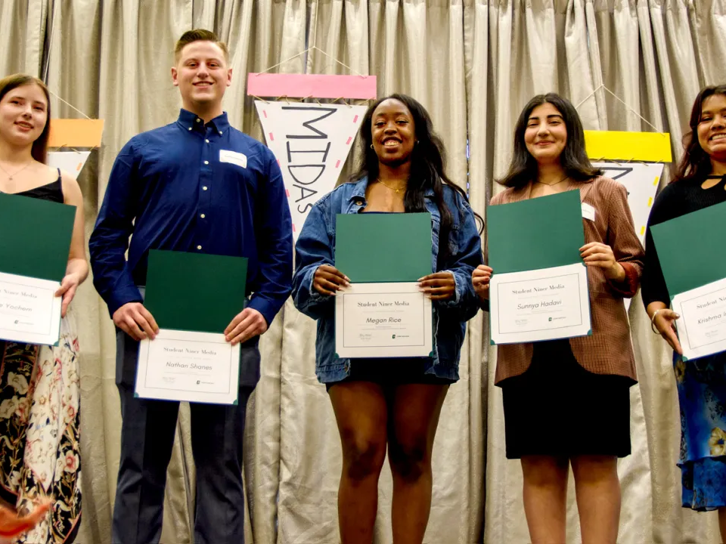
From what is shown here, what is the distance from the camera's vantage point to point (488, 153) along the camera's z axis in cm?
334

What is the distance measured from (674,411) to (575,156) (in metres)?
1.52

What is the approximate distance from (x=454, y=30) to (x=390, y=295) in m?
1.89

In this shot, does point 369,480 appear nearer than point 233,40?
Yes

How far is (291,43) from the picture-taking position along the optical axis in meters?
3.33

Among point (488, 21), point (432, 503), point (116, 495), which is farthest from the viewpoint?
point (488, 21)

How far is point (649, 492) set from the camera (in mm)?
2906

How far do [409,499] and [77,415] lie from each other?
86 centimetres

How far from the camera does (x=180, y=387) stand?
178 cm

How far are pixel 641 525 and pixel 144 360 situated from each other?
2016mm

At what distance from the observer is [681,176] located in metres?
2.14

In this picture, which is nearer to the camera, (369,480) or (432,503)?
(369,480)

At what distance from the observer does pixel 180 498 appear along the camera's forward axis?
293 centimetres

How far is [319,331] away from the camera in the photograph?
2082mm

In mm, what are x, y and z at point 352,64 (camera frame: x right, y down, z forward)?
(-43, -878, 3311)

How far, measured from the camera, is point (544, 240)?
1849mm

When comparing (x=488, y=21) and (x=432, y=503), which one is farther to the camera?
(x=488, y=21)

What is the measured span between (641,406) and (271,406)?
4.69ft

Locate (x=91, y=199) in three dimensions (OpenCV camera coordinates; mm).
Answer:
(-1105, -294, 3209)

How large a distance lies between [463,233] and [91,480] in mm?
1771

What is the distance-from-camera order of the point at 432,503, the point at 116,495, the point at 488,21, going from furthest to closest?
the point at 488,21, the point at 432,503, the point at 116,495

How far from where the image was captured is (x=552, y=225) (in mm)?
1845

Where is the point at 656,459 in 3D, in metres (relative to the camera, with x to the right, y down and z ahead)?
(1.17, 0.75, 3.09)
